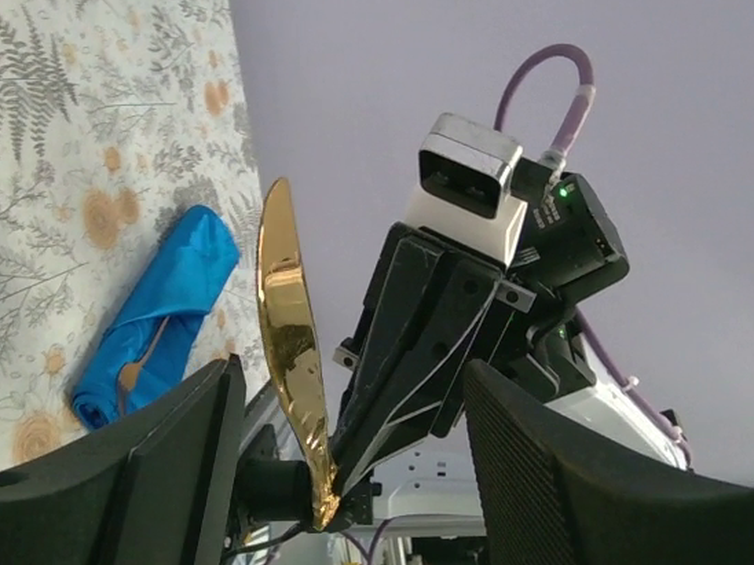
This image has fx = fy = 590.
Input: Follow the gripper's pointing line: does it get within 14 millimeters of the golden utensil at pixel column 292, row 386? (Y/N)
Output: N
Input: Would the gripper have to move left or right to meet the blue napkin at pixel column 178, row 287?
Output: left
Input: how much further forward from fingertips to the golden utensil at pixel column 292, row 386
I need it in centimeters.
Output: 0.7 centimeters
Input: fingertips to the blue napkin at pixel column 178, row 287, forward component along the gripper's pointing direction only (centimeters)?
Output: 24.3 centimeters
